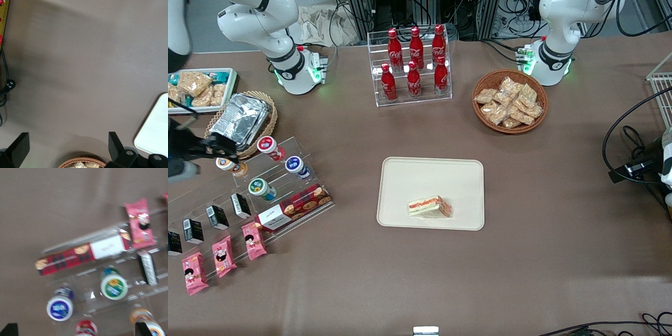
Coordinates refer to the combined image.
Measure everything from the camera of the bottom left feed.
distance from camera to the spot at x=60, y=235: 23 inches
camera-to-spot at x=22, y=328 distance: 25 inches
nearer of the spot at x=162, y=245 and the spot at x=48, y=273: the spot at x=48, y=273
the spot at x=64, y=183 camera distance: 22 inches
